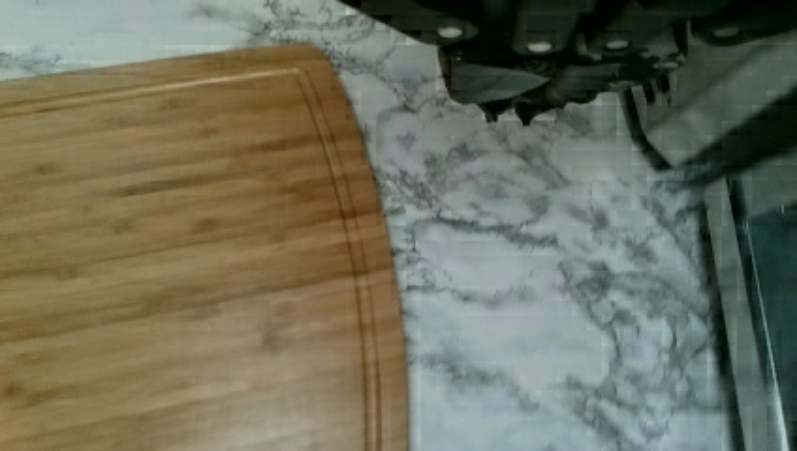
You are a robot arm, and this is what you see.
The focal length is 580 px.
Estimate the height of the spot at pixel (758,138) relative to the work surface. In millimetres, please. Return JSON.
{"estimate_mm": 87}
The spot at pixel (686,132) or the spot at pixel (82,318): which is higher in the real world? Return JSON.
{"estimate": "spot at pixel (686,132)"}
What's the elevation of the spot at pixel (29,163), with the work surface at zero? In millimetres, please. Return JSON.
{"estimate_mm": 19}
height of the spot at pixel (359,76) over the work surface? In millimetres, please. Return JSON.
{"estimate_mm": 0}
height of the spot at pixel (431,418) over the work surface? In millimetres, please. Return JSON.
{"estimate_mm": 0}
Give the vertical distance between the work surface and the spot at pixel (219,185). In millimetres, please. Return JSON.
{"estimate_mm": 18}
